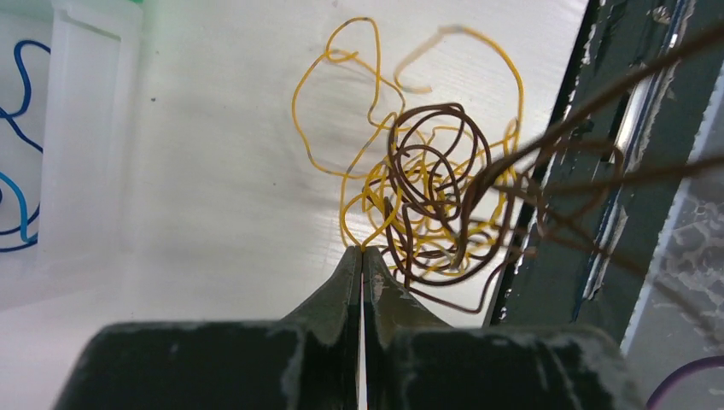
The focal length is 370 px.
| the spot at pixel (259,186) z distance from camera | 20.0 cm |
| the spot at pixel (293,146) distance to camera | 20.0 cm |
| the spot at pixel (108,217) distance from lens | 15.8 cm |
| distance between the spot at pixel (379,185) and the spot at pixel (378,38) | 8.1 cm |
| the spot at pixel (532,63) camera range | 22.8 cm |
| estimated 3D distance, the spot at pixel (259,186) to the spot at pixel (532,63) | 18.1 cm |
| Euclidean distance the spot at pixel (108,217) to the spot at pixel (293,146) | 9.1 cm |
